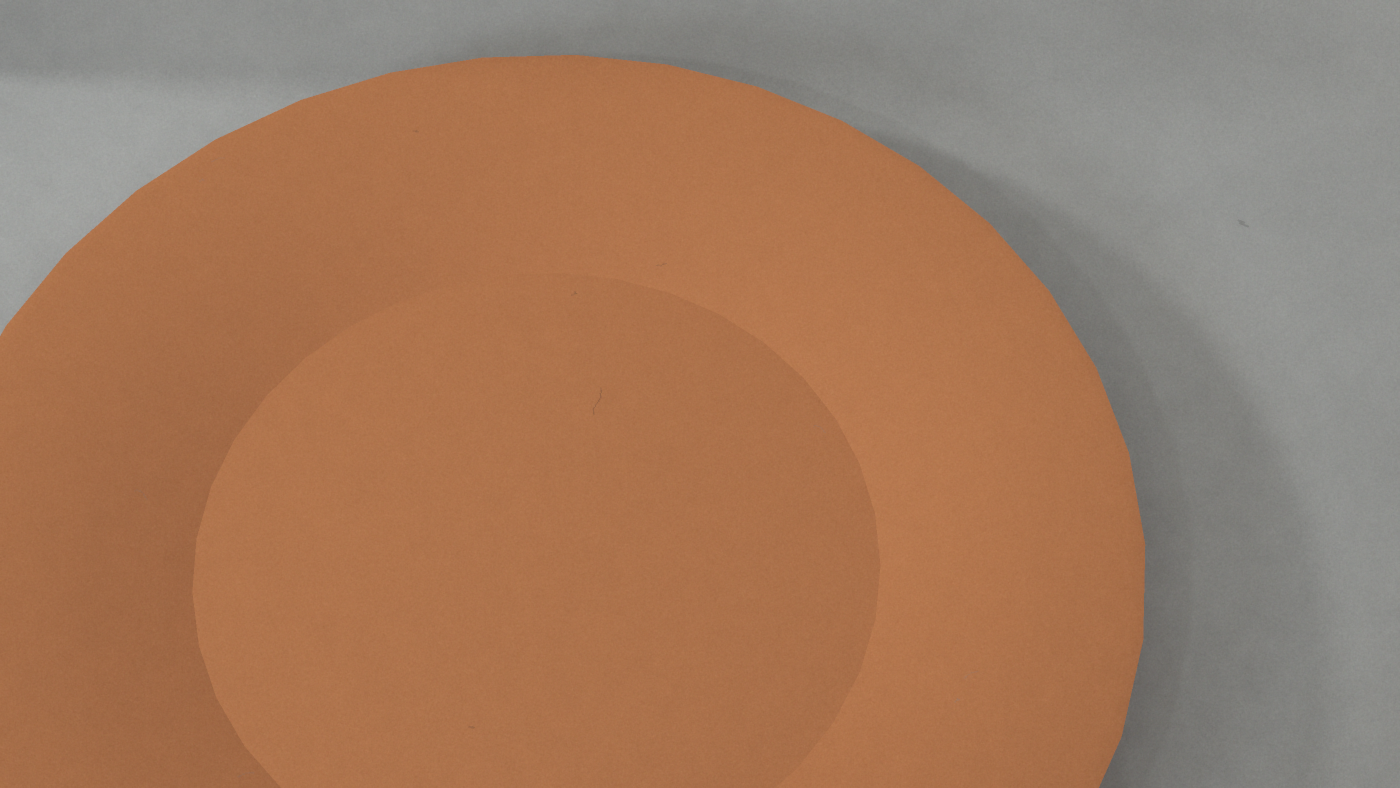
Q1. So how far away from us is the spot at (397, 479) in this picture, in cm?
A1. 47.5 cm.

Q2. Estimate the camera's range to the spot at (527, 259). Report lengths in cm.
A2. 50.4 cm.

Q3. Distance of the spot at (1243, 473) from the lens, in cm?
A3. 48.3 cm.

Q4. If I drew a straight line from the spot at (965, 557) to the spot at (527, 259), how long would it be, in cm?
A4. 12.1 cm.

Q5. Tell me the distance from the viewpoint to the spot at (965, 557). Report lengths in cm.
A5. 46.0 cm.

Q6. Can you tell how far the spot at (183, 225) is from the camera, in cm?
A6. 49.6 cm.

Q7. depth from camera for the spot at (180, 667)
Report lengths in cm.
A7. 44.9 cm.

Q8. What's the camera depth reading for the spot at (876, 534), in cm?
A8. 46.9 cm.

